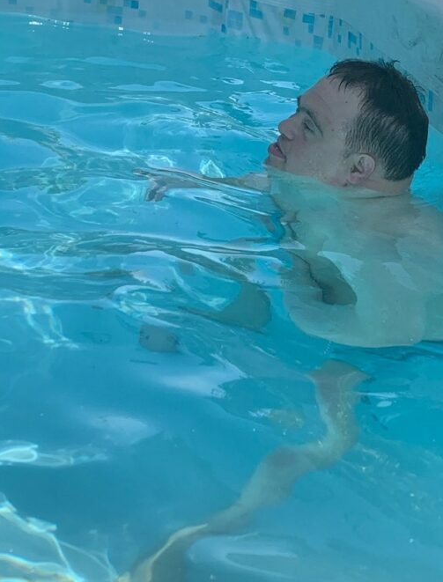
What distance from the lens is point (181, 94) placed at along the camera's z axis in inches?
182

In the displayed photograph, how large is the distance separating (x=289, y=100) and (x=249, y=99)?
0.60ft

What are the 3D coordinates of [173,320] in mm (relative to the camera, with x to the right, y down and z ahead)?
(-117, 73, 2622)

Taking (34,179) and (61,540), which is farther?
(34,179)

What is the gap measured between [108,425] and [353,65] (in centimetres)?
151

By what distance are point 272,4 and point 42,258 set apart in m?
3.24

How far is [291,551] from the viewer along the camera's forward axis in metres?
1.89

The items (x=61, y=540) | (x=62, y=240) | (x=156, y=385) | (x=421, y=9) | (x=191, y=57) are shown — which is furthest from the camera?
(x=191, y=57)

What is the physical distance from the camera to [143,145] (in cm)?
395

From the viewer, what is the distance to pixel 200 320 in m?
2.63

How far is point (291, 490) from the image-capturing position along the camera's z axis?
2.05 metres

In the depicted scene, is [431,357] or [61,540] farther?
[431,357]

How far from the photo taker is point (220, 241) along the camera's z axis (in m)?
3.12

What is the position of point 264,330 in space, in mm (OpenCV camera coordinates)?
(107, 98, 2645)

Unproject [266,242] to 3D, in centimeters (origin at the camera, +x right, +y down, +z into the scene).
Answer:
(13, -14, 312)

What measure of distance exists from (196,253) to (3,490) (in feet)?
3.87

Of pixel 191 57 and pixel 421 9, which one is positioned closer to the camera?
pixel 421 9

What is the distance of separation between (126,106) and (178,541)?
2.77 meters

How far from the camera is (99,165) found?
3.65m

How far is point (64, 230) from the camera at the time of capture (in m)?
3.10

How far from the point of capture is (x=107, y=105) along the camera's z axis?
4338 millimetres

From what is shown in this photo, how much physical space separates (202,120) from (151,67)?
0.82 metres

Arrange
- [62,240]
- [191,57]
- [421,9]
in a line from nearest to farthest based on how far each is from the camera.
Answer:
[62,240] < [421,9] < [191,57]
